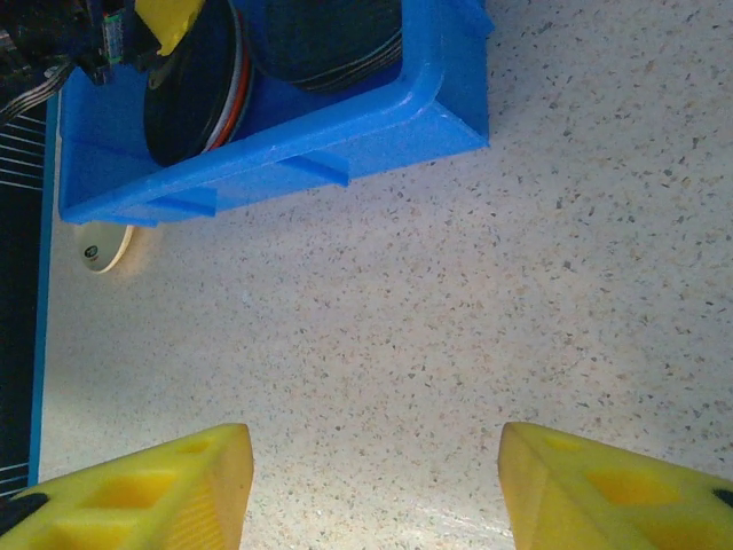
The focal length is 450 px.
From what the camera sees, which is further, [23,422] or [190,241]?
[23,422]

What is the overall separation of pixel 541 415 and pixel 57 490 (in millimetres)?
213

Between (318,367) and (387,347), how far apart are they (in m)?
0.062

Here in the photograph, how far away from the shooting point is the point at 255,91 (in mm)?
372

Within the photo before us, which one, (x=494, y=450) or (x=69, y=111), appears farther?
(x=69, y=111)

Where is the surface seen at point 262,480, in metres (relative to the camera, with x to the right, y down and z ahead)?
(-0.082, 0.157, 0.347)

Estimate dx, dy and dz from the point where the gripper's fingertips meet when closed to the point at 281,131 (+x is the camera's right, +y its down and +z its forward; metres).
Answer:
(-0.042, -0.104, 0.117)

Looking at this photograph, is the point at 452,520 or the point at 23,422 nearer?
the point at 452,520

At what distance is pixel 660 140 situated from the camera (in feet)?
0.664

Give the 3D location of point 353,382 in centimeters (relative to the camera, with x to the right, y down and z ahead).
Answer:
(-1.0, 6.9, 30.0)

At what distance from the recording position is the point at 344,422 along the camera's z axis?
303 millimetres

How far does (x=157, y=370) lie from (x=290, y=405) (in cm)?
19.5

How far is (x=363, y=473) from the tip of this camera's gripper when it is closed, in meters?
0.218

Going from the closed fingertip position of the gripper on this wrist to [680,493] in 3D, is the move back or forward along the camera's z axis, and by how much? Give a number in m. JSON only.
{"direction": "back", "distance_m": 0.031}

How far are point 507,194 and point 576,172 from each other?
0.117 feet

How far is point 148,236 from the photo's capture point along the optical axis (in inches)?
18.88

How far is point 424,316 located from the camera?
271mm

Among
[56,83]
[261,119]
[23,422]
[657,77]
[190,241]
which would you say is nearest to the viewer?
[657,77]

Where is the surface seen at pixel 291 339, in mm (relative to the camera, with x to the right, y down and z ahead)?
(-58, 45, 338)

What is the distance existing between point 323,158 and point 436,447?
7.04 inches

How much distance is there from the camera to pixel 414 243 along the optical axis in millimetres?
278

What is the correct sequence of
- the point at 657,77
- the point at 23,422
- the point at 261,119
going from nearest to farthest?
1. the point at 657,77
2. the point at 261,119
3. the point at 23,422

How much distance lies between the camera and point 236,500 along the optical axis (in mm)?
85

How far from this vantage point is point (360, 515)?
0.290m

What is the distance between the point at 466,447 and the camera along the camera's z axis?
0.818 feet

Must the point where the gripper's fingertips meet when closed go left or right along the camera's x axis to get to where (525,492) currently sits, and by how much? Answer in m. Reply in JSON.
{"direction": "right", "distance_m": 0.027}

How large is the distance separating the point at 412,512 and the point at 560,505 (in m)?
0.228
